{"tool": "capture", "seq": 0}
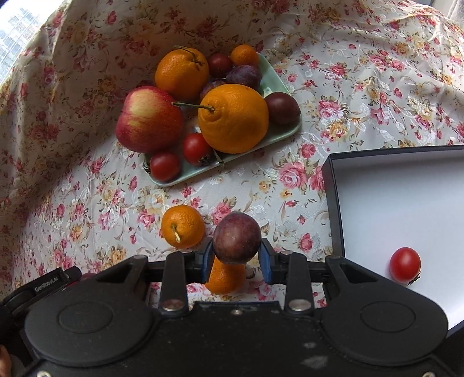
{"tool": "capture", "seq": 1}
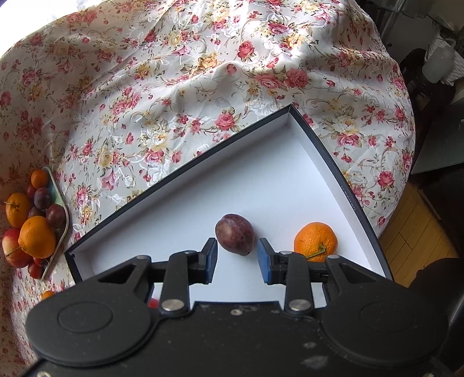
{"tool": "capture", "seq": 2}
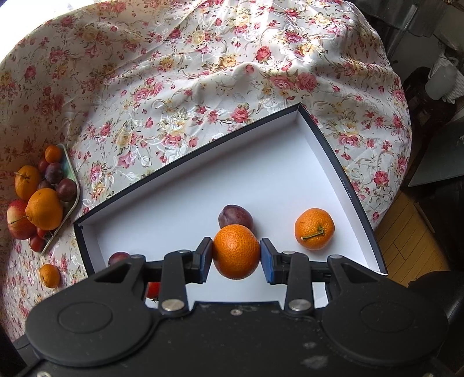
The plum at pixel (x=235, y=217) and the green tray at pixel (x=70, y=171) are 0.305 m apart.
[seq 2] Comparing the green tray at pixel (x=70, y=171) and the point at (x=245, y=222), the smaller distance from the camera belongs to the point at (x=245, y=222).
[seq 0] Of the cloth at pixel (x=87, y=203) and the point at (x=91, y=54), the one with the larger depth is the cloth at pixel (x=87, y=203).
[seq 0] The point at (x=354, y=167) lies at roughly 0.195 m from the camera.
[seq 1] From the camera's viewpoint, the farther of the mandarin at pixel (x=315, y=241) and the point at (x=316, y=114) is the point at (x=316, y=114).
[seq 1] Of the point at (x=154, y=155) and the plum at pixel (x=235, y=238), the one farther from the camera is the point at (x=154, y=155).
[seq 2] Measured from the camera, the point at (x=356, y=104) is 0.230 m away.
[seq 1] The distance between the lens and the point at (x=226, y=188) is 0.230 m.
